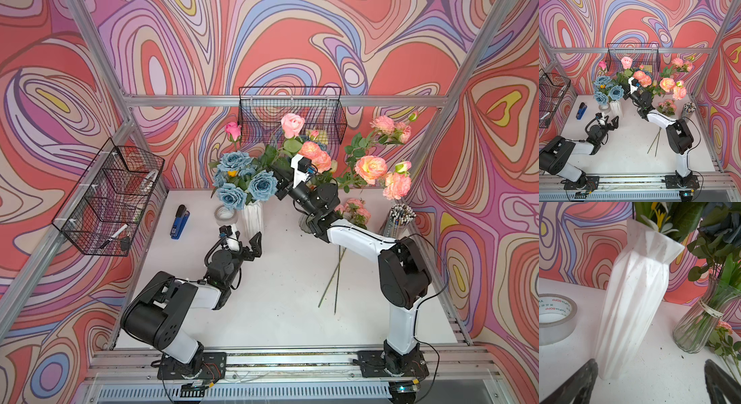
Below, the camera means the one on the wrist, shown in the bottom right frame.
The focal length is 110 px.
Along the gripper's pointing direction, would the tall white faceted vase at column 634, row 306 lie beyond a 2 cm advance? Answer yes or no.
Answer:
Yes
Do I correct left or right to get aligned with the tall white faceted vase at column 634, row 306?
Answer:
I'd say left.
